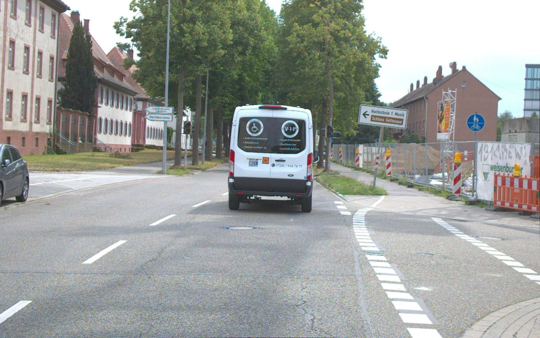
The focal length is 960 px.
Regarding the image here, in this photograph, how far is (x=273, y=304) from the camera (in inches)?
366

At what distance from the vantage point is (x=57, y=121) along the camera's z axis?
73912mm

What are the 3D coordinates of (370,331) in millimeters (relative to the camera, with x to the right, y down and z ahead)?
(845, 1362, 7989)

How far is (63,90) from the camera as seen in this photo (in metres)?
75.5

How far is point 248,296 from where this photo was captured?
378 inches

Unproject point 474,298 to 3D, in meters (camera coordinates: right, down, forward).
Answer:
(2.18, 1.39, 10.17)

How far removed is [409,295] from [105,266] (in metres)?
3.98

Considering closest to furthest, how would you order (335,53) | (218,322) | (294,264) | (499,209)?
(218,322), (294,264), (499,209), (335,53)

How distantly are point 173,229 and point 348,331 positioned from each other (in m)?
9.55

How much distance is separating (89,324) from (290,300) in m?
2.24

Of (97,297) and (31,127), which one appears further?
(31,127)

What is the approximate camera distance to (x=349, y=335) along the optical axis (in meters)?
7.89

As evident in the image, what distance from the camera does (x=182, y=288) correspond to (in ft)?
33.2

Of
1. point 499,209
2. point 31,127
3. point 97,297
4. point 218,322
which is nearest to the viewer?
point 218,322

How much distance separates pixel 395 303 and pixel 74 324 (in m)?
3.26

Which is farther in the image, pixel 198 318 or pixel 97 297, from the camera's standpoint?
pixel 97 297

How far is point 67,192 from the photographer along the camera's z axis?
1117 inches

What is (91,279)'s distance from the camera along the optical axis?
10711 millimetres

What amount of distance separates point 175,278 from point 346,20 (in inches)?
2012

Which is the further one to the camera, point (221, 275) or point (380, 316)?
point (221, 275)

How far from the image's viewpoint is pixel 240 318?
8.43m

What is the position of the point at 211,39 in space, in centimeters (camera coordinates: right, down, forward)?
(-296, -652, 5021)

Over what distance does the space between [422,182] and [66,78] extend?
40.7 metres
